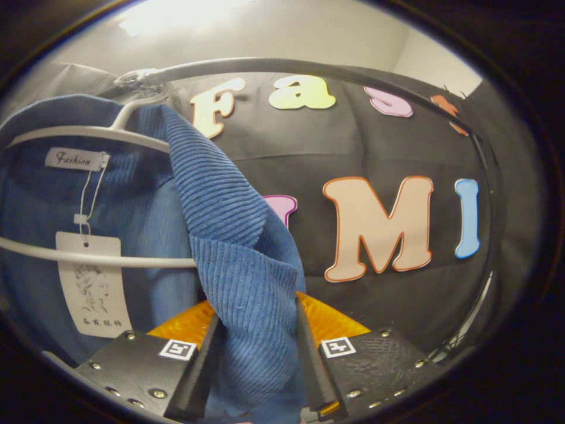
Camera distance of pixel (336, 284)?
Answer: It's roughly 45.3 centimetres from the lens.
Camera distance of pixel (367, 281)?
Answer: It's roughly 44.2 centimetres from the lens.
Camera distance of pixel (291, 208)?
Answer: It's roughly 48.8 centimetres from the lens.
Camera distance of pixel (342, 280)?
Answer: It's roughly 45.2 centimetres from the lens.
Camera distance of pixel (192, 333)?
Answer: It's roughly 7.0 centimetres from the lens.
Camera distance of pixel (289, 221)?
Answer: It's roughly 49.3 centimetres from the lens.
